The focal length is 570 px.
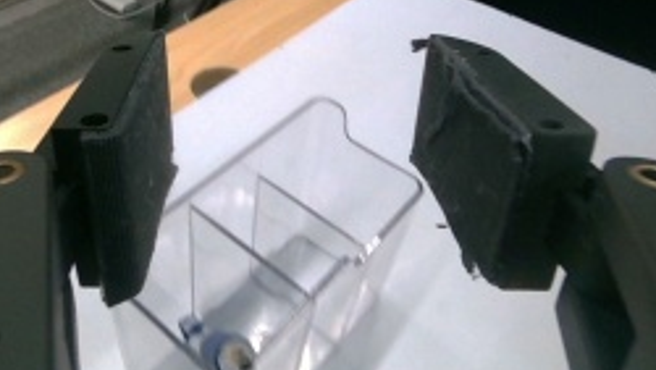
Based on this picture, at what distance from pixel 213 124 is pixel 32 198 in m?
0.325

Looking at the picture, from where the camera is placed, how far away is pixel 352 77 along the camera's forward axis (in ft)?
1.467

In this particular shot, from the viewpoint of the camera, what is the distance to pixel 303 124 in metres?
0.255

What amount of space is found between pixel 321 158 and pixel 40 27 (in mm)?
1597

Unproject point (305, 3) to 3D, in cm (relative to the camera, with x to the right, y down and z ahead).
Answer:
(-2.3, -18.1, 55.8)

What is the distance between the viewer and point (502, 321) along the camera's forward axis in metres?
0.316

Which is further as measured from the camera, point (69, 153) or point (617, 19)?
point (617, 19)

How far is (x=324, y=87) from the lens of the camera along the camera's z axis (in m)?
0.432

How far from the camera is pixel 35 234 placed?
0.062 metres

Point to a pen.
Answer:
[219,345]

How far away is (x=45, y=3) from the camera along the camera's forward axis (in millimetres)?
1644

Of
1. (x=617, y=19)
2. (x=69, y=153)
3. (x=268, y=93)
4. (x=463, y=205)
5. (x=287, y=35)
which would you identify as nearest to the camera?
(x=69, y=153)

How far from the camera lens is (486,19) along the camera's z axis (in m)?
0.536

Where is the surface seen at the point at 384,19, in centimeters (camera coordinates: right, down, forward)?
(5.0, -15.0, 51.4)

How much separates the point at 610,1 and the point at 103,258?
1217 mm

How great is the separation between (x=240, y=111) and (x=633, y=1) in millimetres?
965

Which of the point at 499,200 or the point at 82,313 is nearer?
the point at 499,200

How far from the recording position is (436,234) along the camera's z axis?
13.78 inches
